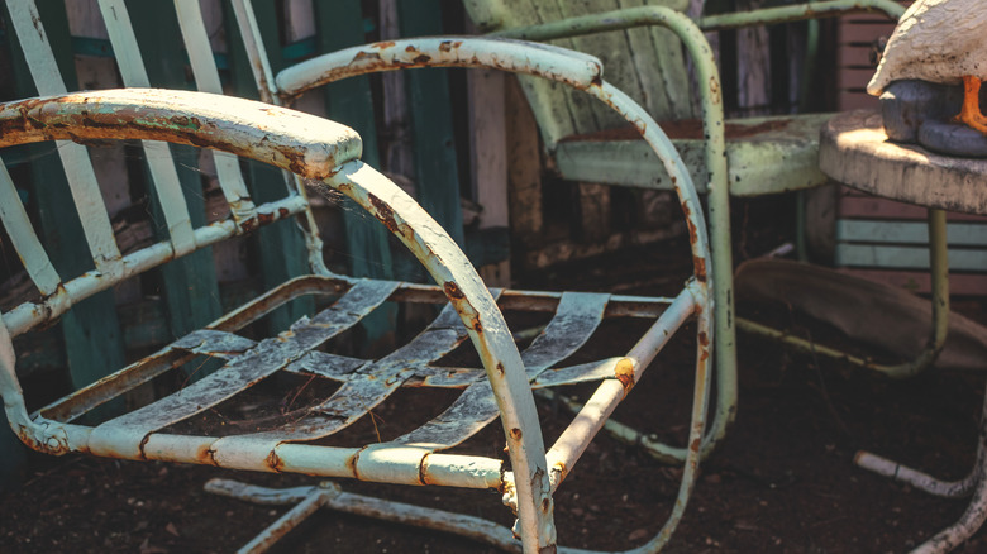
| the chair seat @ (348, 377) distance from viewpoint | 1.27 m |
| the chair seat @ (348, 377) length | 0.59 m |
